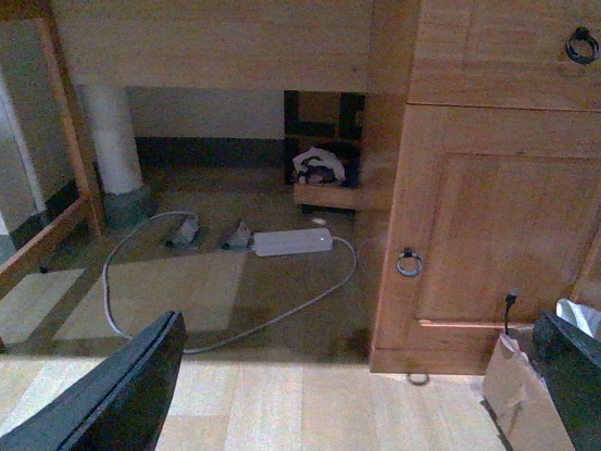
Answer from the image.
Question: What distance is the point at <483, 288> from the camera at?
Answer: 0.719 m

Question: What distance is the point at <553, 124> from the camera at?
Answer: 0.571 m

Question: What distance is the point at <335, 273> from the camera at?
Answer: 1.075 m

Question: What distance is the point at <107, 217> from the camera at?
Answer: 1.285 m

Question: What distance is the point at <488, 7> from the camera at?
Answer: 0.505 m

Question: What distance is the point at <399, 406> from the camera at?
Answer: 0.759 m

